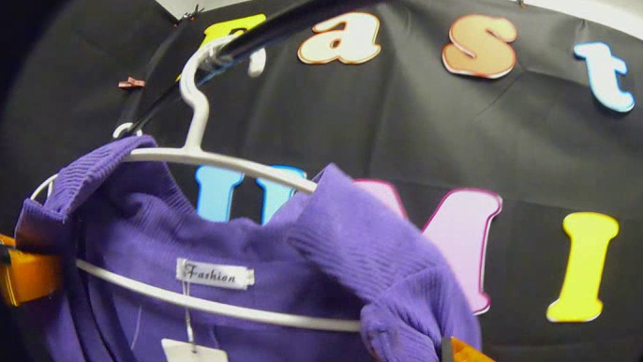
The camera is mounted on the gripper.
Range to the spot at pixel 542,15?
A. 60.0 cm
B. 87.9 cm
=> A.
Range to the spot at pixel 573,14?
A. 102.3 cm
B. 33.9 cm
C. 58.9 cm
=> C.
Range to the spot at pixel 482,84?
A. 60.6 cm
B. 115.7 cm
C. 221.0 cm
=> A.
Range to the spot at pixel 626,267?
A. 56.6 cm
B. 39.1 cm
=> B.
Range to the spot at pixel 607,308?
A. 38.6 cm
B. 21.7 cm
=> A.
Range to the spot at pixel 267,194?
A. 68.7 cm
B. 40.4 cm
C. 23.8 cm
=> A.
